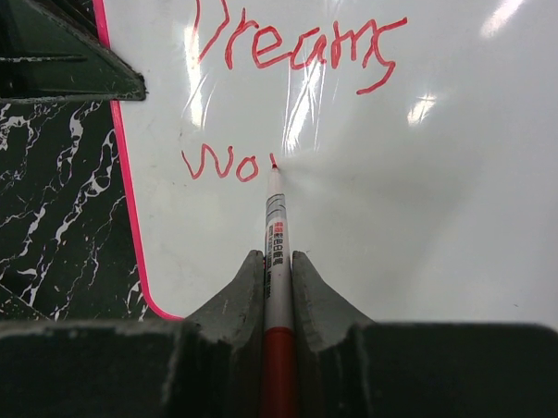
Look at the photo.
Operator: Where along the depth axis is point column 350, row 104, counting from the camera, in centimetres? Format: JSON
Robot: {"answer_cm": 19.9}
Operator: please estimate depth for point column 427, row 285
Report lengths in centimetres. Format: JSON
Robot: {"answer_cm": 23.5}
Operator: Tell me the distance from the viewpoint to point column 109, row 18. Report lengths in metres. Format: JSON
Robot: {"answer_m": 0.210}
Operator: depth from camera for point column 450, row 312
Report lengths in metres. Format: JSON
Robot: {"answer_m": 0.241}
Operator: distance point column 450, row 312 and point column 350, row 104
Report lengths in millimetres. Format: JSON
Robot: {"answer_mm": 154}
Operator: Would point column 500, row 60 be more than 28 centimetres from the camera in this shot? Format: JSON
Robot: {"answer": false}
